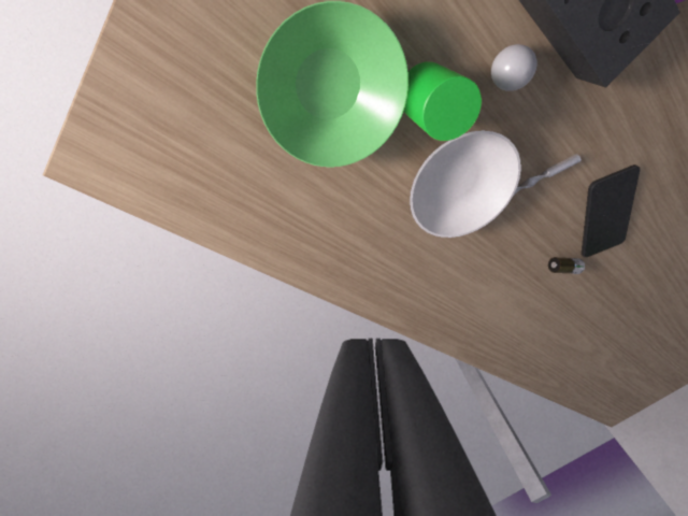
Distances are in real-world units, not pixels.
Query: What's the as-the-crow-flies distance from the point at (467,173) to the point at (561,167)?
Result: 0.13 meters
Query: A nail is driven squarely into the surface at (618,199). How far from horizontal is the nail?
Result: 90°
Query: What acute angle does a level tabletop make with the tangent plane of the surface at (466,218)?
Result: 46°
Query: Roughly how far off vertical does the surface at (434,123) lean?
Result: 90°
